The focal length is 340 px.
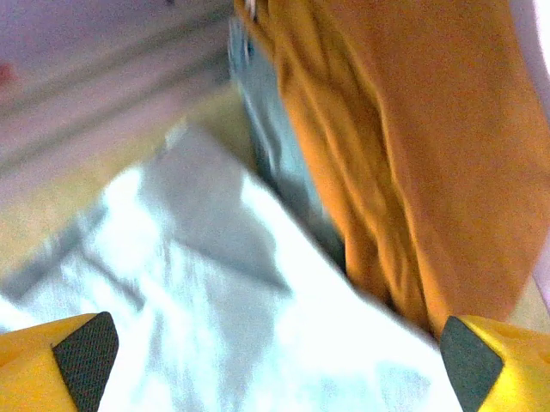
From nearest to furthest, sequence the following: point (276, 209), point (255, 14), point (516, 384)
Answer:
point (516, 384), point (255, 14), point (276, 209)

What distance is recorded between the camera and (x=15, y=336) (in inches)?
2.94

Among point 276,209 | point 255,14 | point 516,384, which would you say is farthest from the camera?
point 276,209

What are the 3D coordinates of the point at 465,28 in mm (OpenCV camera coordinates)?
(147, -137, 258)

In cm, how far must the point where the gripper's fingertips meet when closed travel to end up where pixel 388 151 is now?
15.3

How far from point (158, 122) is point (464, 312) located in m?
0.283

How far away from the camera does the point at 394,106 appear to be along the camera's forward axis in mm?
219

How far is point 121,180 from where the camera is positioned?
22.8 centimetres

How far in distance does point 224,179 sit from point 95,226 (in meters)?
0.095

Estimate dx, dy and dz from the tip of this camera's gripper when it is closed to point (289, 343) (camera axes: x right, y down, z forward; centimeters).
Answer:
(1.0, 7.8, 16.8)

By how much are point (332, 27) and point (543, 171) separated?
0.914ft

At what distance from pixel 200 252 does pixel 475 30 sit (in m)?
0.274

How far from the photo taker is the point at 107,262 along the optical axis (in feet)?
0.716

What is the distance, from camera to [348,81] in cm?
20.6

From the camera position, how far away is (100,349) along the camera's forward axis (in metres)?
0.085

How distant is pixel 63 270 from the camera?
0.211 metres

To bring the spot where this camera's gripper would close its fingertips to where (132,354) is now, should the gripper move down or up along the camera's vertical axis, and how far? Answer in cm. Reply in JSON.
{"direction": "down", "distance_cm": 6.7}

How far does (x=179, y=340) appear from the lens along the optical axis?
233 mm

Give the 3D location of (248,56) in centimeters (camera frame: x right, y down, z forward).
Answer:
(-1.8, -10.4, 23.4)

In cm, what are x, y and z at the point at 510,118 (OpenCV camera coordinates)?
(21.1, -7.9, 29.9)

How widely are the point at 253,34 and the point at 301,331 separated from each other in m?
0.217

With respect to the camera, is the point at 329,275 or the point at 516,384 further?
the point at 329,275

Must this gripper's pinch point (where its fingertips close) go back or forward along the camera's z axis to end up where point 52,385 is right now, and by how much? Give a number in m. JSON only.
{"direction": "back", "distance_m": 0.028}

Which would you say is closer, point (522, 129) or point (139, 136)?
point (139, 136)

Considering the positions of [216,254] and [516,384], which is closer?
[516,384]

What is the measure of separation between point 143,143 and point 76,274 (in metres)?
0.098

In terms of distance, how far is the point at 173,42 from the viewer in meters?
0.272
